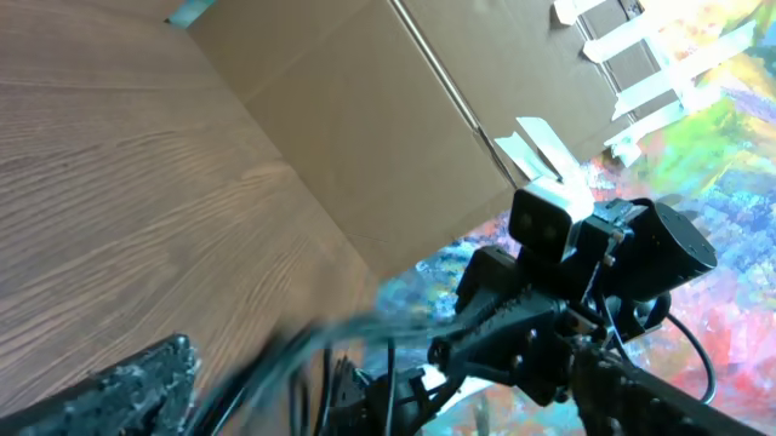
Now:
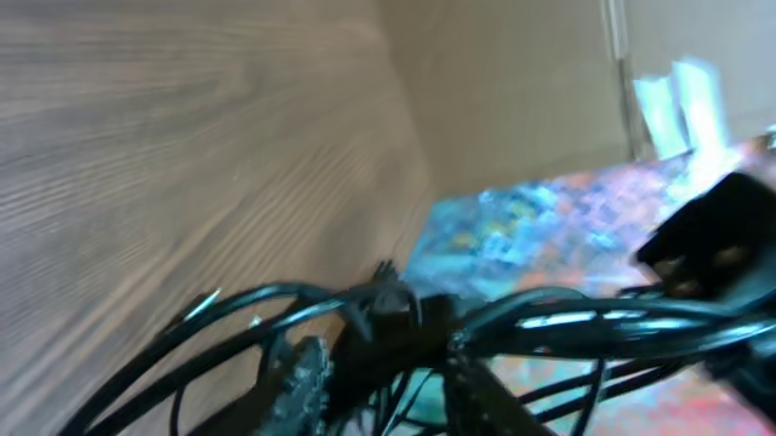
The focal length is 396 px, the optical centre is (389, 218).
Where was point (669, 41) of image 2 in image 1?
[506, 106]
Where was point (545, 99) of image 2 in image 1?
[434, 174]
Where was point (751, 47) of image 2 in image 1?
[562, 94]
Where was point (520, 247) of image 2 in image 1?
hidden
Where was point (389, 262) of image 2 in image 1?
[344, 358]
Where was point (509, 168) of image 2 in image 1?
[430, 236]
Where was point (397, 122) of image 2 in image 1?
[320, 233]
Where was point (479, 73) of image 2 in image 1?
[375, 170]
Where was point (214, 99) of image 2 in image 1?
[149, 289]
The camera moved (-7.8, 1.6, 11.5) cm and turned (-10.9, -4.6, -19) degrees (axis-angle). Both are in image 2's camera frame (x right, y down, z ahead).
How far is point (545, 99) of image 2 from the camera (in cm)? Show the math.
Match in image 1: (434, 174)
Lens distortion: small
Corrected for the turn = (434, 174) rotated by (10.9, 4.6, 19) degrees = (494, 119)
Parallax in x = 494 - 545 = -51 px
Pixels from centre = 494 - 389 = 105 px
Depth = (focal length × move right - pixels from centre × move ahead) / parallax = (396 × (-7.8) - 105 × 11.5) / (-51) = (-3088.8 - 1207.5) / (-51) = -4296.3 / (-51) = 84.2 cm
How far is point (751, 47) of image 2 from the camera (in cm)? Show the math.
Match in image 1: (562, 94)
Lens distortion: small
Corrected for the turn = (562, 94) rotated by (10.9, 4.6, 19) degrees = (663, 77)
Parallax in x = 663 - 751 = -88 px
Pixels from centre = 663 - 389 = 274 px
Depth = (focal length × move right - pixels from centre × move ahead) / parallax = (396 × (-7.8) - 274 × 11.5) / (-88) = (-3088.8 - 3151) / (-88) = -6239.8 / (-88) = 70.9 cm
